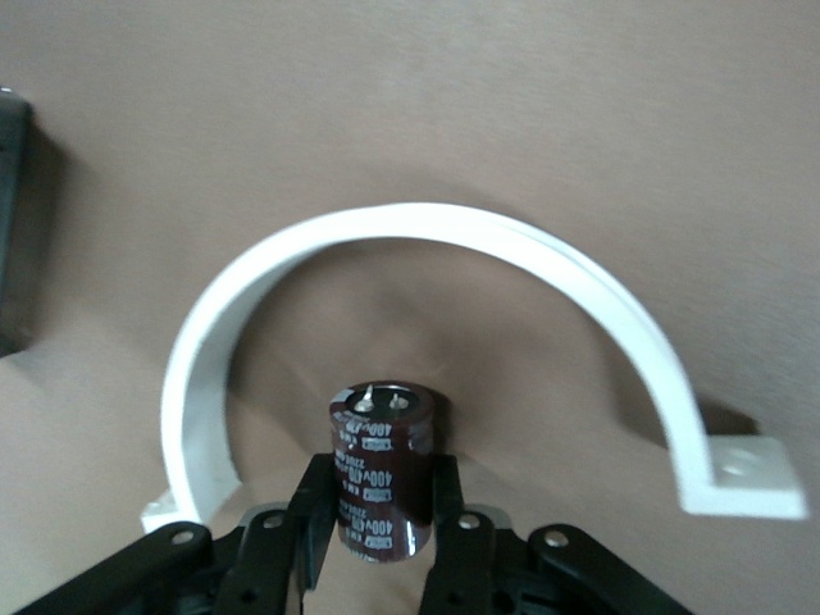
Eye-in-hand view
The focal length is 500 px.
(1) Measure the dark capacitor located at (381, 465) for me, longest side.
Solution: 52 millimetres.
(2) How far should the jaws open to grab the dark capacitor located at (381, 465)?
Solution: 27 millimetres.
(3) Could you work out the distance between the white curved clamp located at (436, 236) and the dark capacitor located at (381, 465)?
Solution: 63 millimetres.
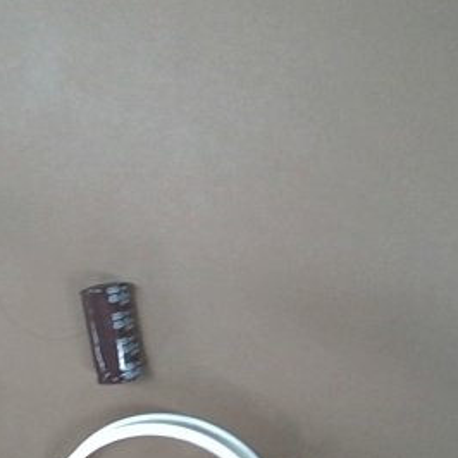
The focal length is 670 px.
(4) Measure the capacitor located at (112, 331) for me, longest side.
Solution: 63 millimetres.
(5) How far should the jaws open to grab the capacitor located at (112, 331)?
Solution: 33 millimetres.
